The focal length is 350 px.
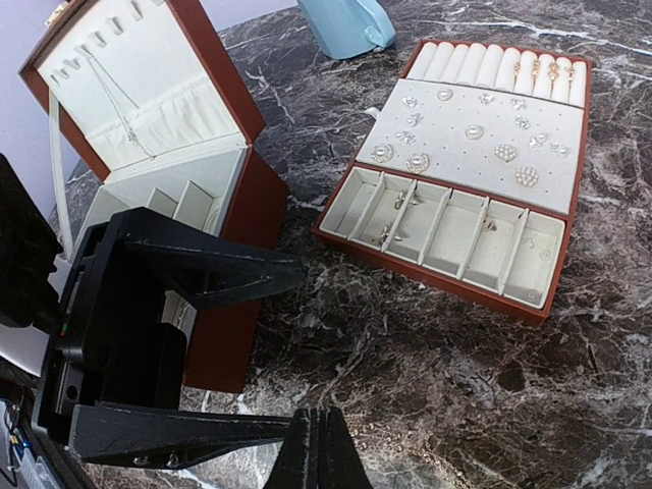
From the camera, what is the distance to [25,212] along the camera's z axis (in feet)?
0.280

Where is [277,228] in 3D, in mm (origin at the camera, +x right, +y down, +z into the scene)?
(-31, -13, 277)

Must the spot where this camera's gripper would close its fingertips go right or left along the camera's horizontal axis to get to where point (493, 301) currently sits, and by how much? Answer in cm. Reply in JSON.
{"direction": "right", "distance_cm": 9.4}

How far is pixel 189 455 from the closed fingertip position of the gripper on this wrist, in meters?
0.054

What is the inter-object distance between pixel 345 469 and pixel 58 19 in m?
0.334

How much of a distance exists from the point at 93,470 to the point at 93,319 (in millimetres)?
292

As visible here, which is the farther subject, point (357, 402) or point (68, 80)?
point (68, 80)

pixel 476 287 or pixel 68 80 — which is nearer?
pixel 476 287

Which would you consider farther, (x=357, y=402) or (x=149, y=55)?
(x=149, y=55)

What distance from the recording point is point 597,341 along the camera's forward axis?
5.76 inches

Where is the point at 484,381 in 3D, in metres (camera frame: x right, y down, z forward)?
(0.093, 0.076, 0.169)

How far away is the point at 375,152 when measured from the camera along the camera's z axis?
235 millimetres

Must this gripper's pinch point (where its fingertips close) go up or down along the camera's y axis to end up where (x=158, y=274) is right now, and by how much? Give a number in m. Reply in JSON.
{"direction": "up", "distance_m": 0.039}

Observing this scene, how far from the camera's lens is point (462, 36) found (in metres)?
0.288

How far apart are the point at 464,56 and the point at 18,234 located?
1.038ft

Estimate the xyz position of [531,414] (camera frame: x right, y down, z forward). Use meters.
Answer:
(0.116, 0.091, 0.149)

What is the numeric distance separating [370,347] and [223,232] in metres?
0.119

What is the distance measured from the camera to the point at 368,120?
290 mm

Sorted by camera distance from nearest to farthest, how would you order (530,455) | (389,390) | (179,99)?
(530,455), (389,390), (179,99)

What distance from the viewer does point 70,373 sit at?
106mm

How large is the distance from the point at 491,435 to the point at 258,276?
149 mm

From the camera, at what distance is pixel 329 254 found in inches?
9.83

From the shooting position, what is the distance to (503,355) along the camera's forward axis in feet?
0.558

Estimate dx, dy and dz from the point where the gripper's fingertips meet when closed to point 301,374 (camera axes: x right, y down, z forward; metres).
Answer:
(-0.011, 0.033, 0.126)

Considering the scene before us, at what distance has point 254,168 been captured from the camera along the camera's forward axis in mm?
251

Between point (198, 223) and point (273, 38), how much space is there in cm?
31.5

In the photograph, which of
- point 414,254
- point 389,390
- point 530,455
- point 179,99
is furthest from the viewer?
point 179,99
